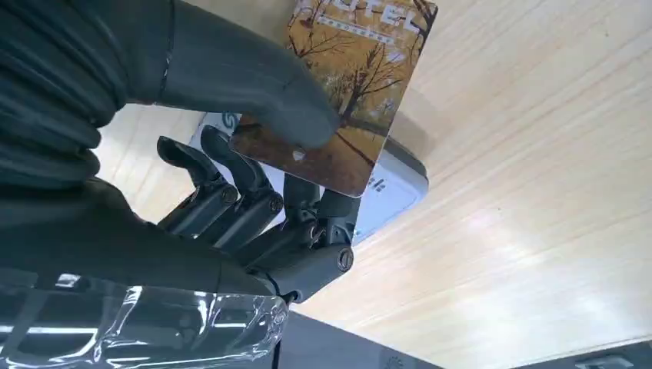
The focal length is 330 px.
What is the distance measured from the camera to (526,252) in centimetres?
28.2

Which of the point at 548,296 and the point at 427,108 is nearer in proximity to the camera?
the point at 427,108

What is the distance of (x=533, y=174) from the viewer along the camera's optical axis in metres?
0.22

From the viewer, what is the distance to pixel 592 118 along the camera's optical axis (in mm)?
191

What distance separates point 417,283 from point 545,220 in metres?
0.13

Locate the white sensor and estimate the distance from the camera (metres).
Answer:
(393, 192), 0.205 metres

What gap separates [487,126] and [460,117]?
1.9 cm

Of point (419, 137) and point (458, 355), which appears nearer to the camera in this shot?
point (419, 137)

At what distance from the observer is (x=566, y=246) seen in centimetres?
27.4

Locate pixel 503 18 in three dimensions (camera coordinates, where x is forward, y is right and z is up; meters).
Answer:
(0.158, 0.085, 0.081)

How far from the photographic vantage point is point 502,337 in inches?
16.45

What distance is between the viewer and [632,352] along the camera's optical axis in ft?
8.02

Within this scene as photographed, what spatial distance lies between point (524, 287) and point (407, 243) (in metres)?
0.15

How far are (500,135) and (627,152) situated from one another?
83 mm

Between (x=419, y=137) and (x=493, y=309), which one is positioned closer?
(x=419, y=137)

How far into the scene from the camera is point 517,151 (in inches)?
8.22

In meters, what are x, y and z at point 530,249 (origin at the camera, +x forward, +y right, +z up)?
(0.278, 0.171, -0.053)

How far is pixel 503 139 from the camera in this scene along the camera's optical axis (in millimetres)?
204
